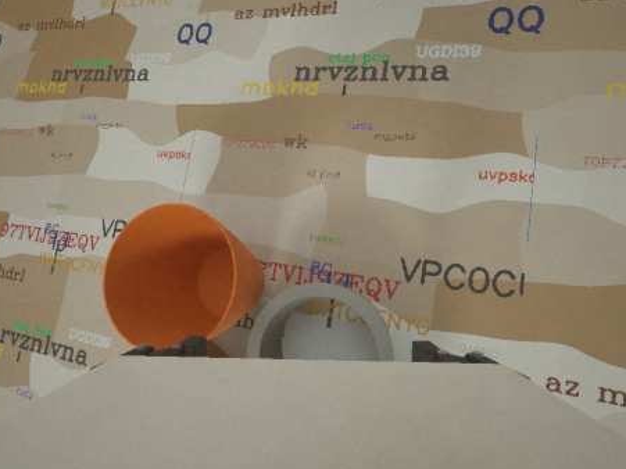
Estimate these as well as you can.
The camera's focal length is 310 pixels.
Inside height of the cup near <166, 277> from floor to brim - 8 centimetres
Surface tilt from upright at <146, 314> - 9 deg
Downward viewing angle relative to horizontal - 74 deg
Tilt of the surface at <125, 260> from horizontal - 82 deg
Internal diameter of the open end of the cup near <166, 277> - 9 centimetres
